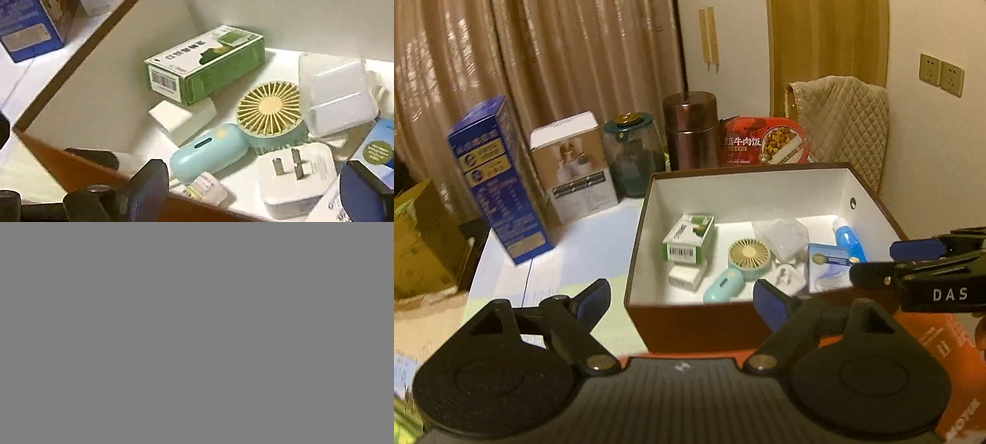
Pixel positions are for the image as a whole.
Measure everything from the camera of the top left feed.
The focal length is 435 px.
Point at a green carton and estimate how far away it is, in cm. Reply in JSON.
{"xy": [206, 61], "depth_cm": 39.6}
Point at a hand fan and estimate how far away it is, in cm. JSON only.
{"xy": [255, 121], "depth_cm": 35.9}
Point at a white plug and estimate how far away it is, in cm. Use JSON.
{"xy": [296, 176], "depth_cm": 31.5}
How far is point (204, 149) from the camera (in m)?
0.35
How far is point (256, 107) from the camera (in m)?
0.37
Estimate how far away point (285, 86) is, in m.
0.38
